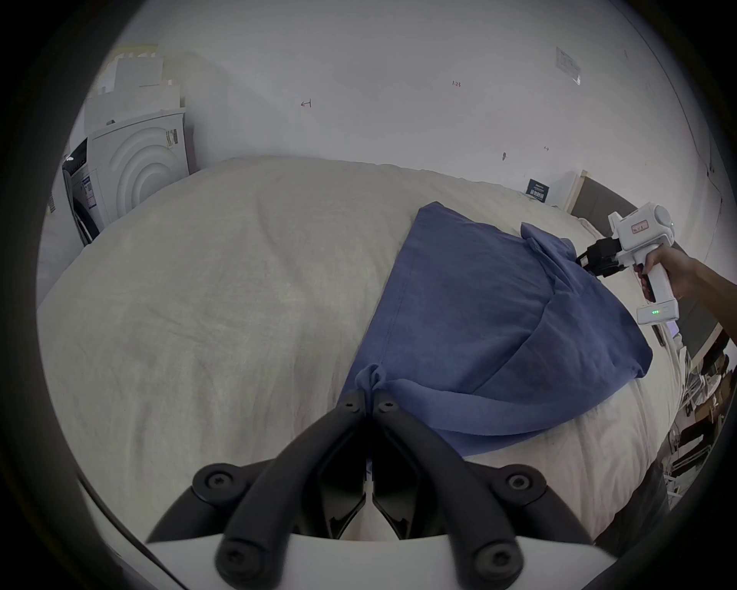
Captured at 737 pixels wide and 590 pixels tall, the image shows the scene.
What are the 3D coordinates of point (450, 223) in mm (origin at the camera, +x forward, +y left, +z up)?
(336, -136, 121)

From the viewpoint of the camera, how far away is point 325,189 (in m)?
0.432

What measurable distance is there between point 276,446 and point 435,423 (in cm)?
10.4

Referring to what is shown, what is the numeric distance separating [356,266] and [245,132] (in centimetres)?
104.4

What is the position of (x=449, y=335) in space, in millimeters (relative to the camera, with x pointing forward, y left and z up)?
(181, -70, -35)

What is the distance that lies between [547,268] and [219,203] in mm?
610

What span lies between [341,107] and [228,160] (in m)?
0.568

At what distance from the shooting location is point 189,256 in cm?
22.8

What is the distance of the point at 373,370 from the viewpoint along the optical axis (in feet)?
0.446

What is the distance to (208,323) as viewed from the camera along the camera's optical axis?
165 millimetres

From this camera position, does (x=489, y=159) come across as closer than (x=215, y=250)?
No

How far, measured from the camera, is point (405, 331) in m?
0.182

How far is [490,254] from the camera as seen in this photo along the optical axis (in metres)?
0.279

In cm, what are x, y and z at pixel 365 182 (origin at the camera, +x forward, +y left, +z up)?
(50.5, 0.9, 28.8)

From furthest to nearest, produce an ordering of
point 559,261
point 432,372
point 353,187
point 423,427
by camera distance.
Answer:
point 353,187, point 559,261, point 432,372, point 423,427

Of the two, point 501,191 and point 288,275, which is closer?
point 288,275

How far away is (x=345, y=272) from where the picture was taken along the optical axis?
0.768 feet

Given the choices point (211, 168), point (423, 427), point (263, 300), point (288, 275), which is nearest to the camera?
point (423, 427)

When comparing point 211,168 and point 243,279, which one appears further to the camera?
point 211,168

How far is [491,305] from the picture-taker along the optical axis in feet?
0.687

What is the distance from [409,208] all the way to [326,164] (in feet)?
1.550

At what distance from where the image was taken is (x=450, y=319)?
19.5 centimetres

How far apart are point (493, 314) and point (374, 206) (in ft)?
0.928
